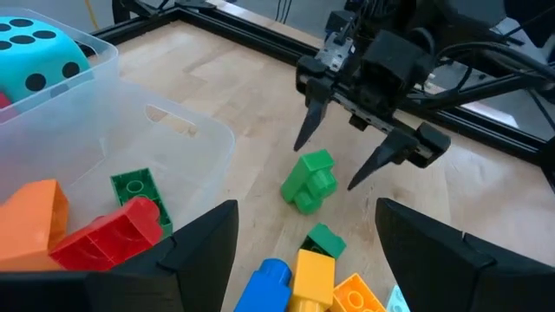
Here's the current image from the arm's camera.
[request] Would a small pan to the right move the orange block seen at (33, 211) closer to the edge of the picture?
[reply] Yes.
[request] If the red block seen at (124, 232) is pushed straight away from the small green block seen at (323, 242), which way does the red block seen at (124, 232) slide in the image, left or right?
[reply] Left.
[request] Which way would a fan aimed from the red block seen at (124, 232) at the small green block seen at (323, 242) push the air, right or left as seen by the camera?
[reply] Right.
